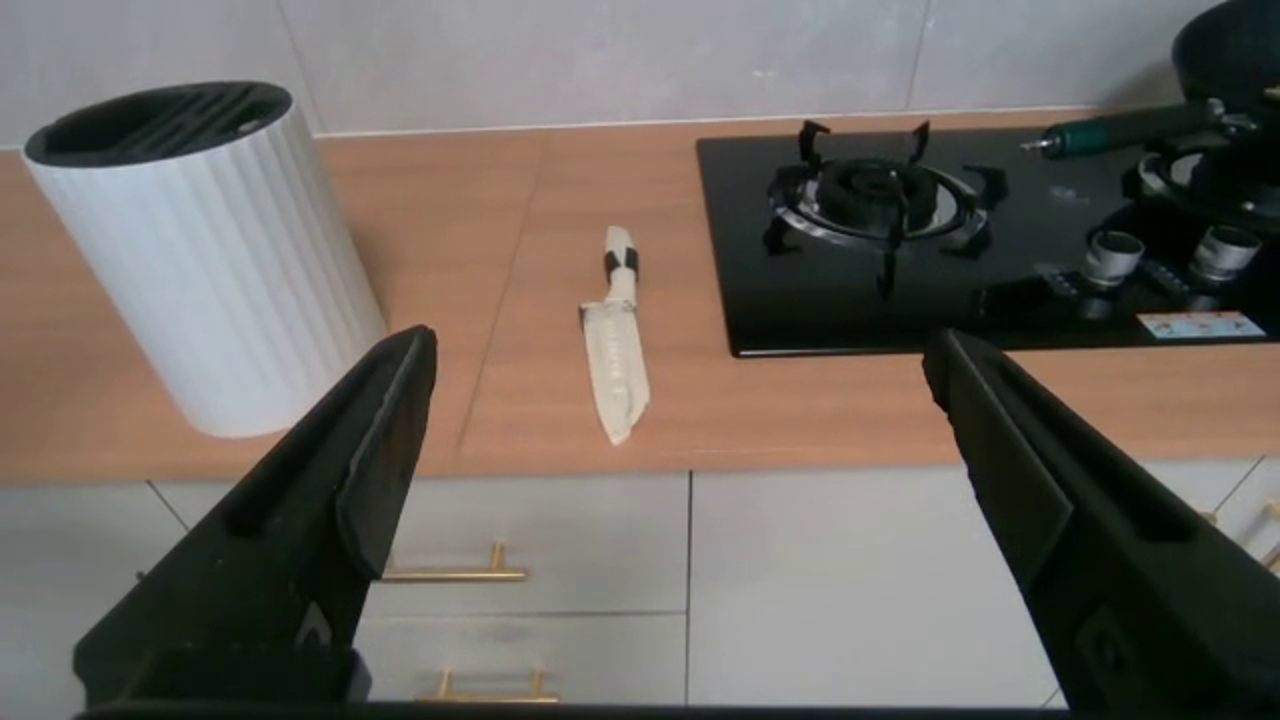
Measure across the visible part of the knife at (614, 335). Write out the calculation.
True size ≈ 3.8 cm
Edge pixels: (586, 338), (636, 333)
Apparent size = √((636 − 586)² + (338 − 333)²) = 50 px
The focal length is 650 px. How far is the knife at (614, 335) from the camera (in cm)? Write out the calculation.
Depth = focal length × true size / apparent size = 650 × 3.8 / 50 = 49.4 cm
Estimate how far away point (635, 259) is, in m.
0.557
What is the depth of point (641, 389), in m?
0.449
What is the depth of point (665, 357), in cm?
48.8
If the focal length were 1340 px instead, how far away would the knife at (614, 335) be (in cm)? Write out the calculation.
Depth = focal length × true size / apparent size = 1340 × 3.8 / 50 = 101.8 cm
